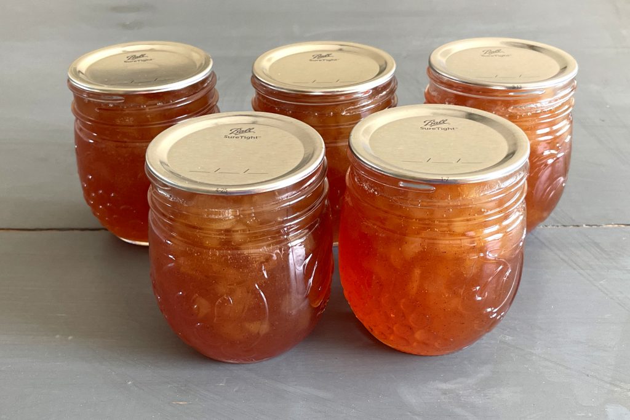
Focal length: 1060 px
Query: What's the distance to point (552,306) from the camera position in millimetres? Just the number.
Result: 460
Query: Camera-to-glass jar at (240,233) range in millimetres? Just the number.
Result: 386
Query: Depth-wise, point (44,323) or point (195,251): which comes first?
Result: point (195,251)
